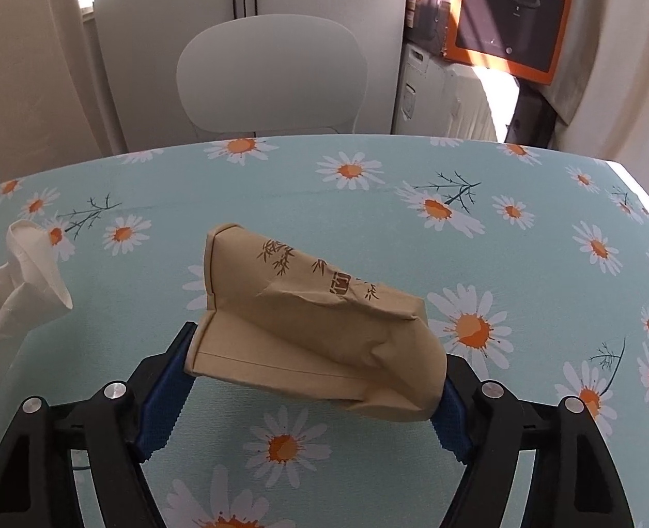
I wonder if the table located at column 538, row 261 is further away from the camera than the white chair located at column 272, row 72. (yes/no) -> no
What's the distance to point column 519, row 202 from the camera position? Answer in inches. A rough figure will do. Number only. -> 9
what's the real distance point column 182, row 244 to point column 413, row 246
Answer in inches. A rough figure will do. Number only. -> 6
which of point column 226, row 174 and the crushed brown paper pack located at column 306, row 317 does the camera see from farther away -> point column 226, row 174
Report the depth value at point column 177, row 148. Answer in inches. A rough figure will do. Number only. -> 11
depth of point column 182, row 244
Answer in inches. A rough figure will do. Number only. -> 8
What's the camera's distance to point column 74, row 179? Answer in inches. A rough figure will do. Number only. -> 9
